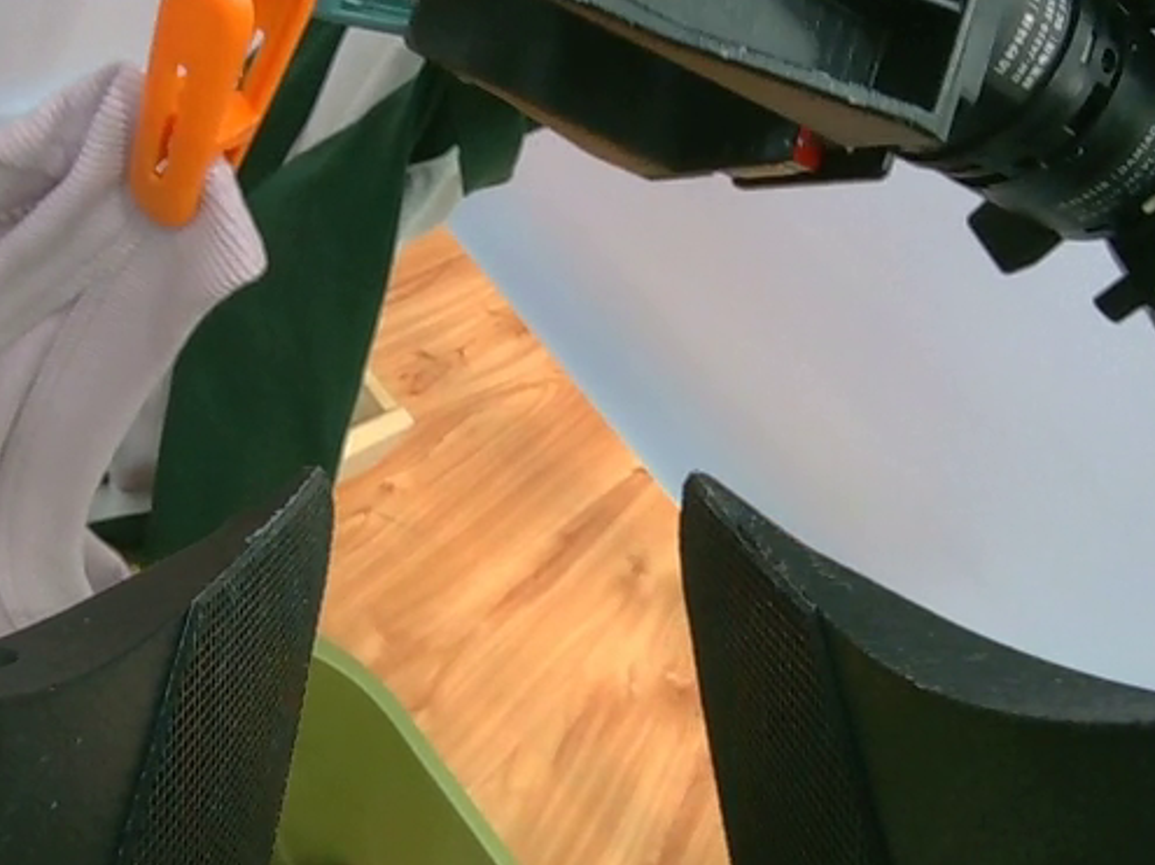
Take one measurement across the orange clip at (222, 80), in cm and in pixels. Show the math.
Actual size ~ 2.2 cm
Edges: (152, 48), (269, 101)
Size in the image = sqrt((269 - 152)**2 + (101 - 48)**2) = 128 px
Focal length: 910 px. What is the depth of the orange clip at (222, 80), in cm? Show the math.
Distance from the camera = focal length * actual size / size in the image = 910 * 2.2 / 128 = 15.6 cm
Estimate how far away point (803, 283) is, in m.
0.764
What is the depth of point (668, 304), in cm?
82.9
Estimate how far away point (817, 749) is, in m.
0.083
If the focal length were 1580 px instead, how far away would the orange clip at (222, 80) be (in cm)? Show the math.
Distance from the camera = focal length * actual size / size in the image = 1580 * 2.2 / 128 = 27.2 cm
